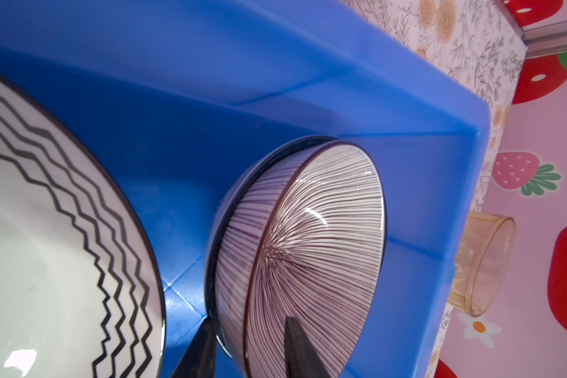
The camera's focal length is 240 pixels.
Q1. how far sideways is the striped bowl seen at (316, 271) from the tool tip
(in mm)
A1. Estimate: 40 mm right.

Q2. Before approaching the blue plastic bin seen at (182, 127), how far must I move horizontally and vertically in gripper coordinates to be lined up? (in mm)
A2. It's 37 mm left and 59 mm up in the gripper's frame.

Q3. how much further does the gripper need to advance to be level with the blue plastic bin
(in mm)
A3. Looks like 74 mm.

